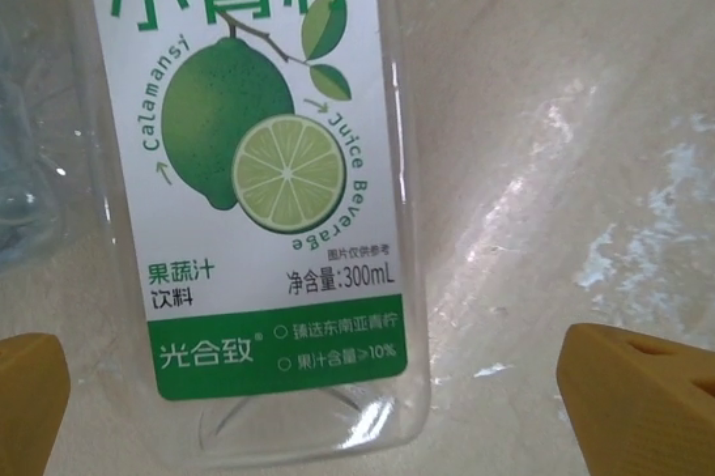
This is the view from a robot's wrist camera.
[request] Is the gripper lined up with the white lime-juice label @ (239,33) to within 30 millimeters? Answer yes or no.
[reply] No.
[request] Could you estimate how far the white lime-juice label @ (239,33) is from the camera? Tell me briefly.
[reply] About 94 millimeters.
